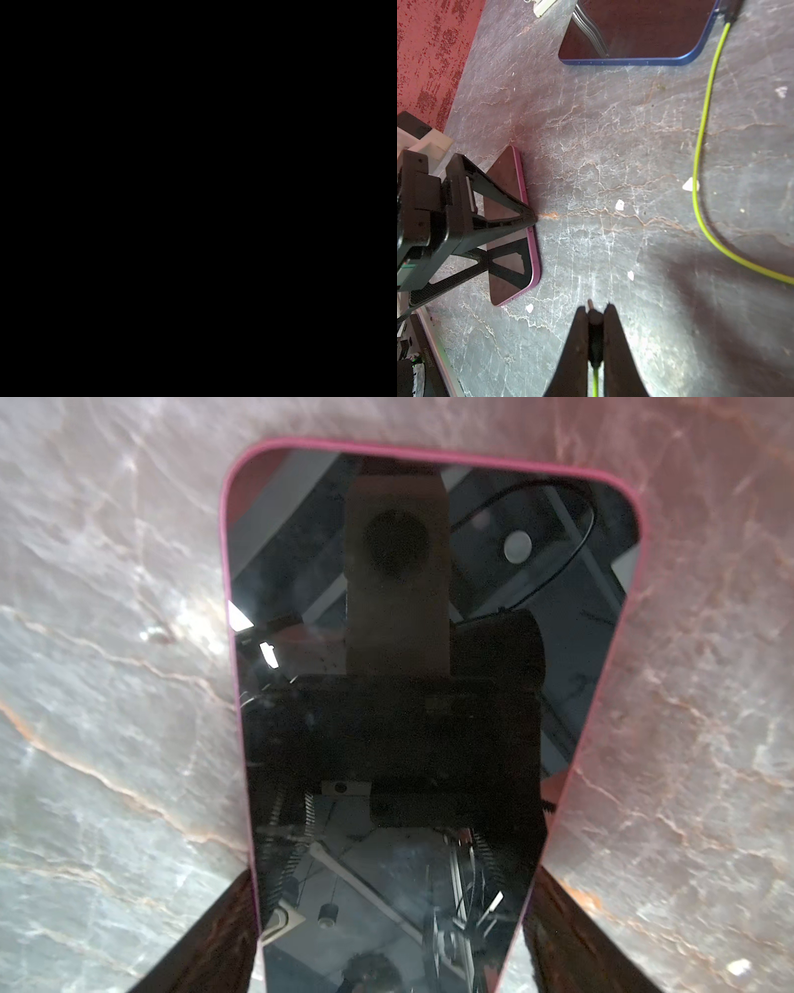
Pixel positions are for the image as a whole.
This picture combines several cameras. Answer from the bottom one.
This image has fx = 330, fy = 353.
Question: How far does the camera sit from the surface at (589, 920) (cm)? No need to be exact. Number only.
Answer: 7

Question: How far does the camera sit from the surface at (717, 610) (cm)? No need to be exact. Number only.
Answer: 7

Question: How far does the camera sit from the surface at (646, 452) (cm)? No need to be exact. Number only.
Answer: 6

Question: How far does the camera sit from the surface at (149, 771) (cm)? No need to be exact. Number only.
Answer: 8

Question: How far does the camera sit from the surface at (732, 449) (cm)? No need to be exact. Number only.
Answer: 6

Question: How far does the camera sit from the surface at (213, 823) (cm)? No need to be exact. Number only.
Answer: 9

